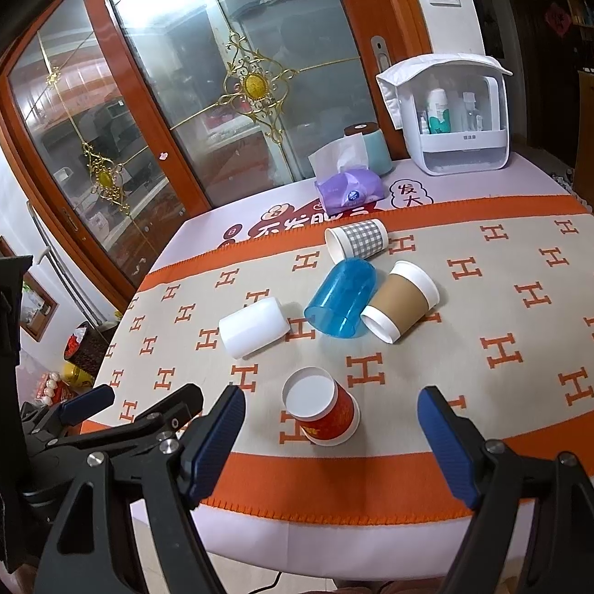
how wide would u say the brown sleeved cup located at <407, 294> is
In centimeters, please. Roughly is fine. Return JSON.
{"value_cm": 6}

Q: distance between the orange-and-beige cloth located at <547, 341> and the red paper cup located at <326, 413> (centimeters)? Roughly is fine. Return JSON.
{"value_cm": 29}

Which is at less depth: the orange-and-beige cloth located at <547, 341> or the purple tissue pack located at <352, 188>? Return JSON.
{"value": "orange-and-beige cloth"}

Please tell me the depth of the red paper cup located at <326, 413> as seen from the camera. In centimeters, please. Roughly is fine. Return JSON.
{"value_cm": 24}

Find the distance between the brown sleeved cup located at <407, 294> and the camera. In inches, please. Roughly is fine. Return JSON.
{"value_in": 13}

